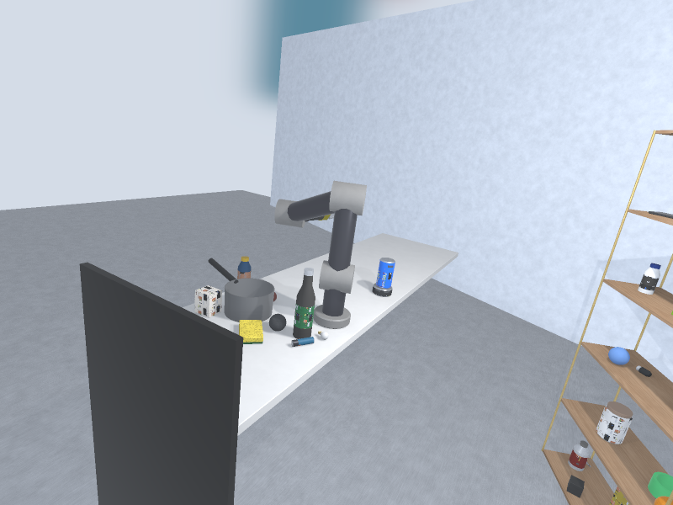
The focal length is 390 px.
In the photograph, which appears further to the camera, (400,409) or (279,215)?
(400,409)

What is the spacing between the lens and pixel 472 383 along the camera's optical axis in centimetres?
225.7

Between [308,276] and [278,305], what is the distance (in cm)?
32.1

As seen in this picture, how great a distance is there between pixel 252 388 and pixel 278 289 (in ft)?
2.080

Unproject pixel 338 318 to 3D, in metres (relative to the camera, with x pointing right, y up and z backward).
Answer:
(0.007, -0.228, -1.334)

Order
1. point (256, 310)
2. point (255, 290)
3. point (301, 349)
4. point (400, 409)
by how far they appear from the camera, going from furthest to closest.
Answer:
point (400, 409)
point (255, 290)
point (256, 310)
point (301, 349)

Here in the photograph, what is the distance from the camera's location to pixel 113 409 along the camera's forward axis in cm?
108.4

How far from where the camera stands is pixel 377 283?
5.444 ft

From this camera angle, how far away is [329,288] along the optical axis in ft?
4.311

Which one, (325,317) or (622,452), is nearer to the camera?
(325,317)

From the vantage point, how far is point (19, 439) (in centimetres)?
151.3

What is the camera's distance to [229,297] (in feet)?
4.218

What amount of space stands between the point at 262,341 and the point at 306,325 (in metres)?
0.143

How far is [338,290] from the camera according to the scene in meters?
1.316

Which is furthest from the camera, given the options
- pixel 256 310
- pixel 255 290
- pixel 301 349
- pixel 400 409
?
pixel 400 409

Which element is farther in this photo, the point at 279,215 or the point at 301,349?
the point at 279,215

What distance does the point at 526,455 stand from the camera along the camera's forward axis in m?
1.764

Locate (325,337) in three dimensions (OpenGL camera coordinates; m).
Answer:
(-0.034, -0.274, -1.243)

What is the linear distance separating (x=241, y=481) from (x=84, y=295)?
0.914 m

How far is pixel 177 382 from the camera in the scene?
89.3 cm

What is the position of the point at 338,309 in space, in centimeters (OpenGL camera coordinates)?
(0.7, -19.7, -134.1)

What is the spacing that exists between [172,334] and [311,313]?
1.505 ft

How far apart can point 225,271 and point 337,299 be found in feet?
1.434
